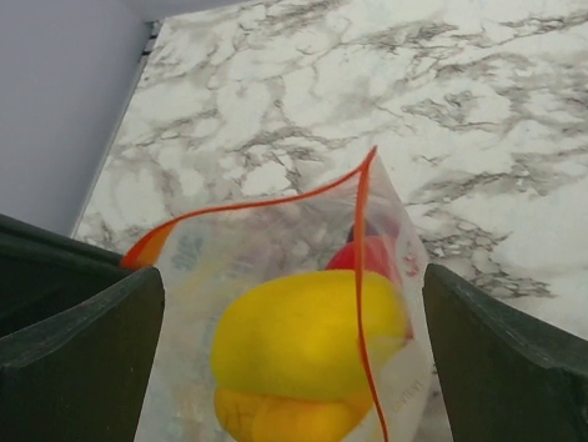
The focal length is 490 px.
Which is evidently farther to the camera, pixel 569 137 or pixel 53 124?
pixel 53 124

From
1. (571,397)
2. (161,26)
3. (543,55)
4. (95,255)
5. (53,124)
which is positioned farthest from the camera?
(161,26)

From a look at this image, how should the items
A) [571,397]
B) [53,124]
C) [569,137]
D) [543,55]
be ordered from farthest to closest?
[53,124] → [543,55] → [569,137] → [571,397]

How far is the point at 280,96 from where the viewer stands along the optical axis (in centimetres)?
55.4

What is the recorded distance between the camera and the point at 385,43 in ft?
1.68

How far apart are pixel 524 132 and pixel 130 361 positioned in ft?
1.26

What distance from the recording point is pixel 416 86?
18.65 inches

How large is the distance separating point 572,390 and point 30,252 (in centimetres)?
16.1

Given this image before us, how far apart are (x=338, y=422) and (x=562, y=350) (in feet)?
0.60

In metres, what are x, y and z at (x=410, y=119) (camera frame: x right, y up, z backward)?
(0.111, 0.097, -0.463)

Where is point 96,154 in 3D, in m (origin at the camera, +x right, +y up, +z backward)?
(-0.284, 0.097, -0.714)

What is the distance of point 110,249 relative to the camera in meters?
0.59

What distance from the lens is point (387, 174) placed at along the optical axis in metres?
0.45

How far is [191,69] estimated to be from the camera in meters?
0.65

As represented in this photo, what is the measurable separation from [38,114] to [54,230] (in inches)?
6.05

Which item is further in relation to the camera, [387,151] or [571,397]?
[387,151]

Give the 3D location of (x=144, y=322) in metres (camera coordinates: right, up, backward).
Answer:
(-0.041, -0.028, -0.135)

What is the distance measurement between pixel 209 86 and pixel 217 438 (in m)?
0.41

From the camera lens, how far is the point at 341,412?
0.25 metres

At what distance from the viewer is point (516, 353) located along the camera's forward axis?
0.267 feet

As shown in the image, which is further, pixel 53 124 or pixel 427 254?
pixel 53 124

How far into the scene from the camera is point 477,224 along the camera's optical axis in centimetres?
39.6

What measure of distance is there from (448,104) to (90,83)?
1.656 ft
